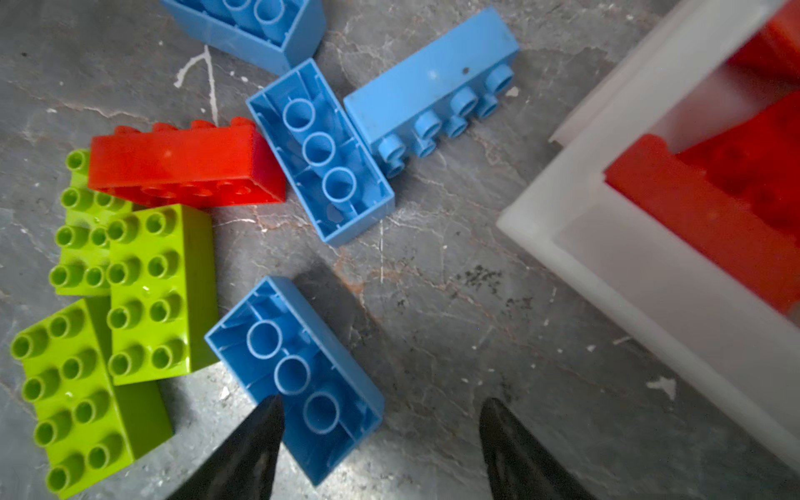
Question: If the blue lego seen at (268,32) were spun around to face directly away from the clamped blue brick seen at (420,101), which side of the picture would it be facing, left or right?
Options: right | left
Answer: left

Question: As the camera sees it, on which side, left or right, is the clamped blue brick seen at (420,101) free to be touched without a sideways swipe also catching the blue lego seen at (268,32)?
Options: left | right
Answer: right

